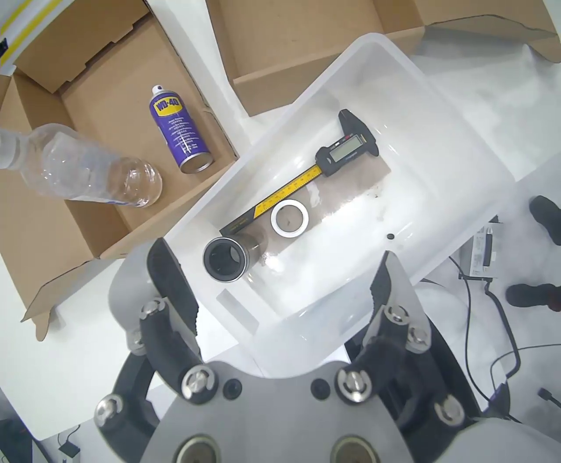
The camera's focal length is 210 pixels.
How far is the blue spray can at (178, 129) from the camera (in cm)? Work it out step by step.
Real span: about 12.1 cm
Edges: (155, 85), (200, 171)
Apparent span = sqrt((200 - 155)^2 + (171 - 85)^2) = 97 px
Distance from the camera = focal length * real span / apparent span = 210 * 12.1 / 97 = 26.2 cm
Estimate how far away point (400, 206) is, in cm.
27.2
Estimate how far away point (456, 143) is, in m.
0.201
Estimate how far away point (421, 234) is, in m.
0.272
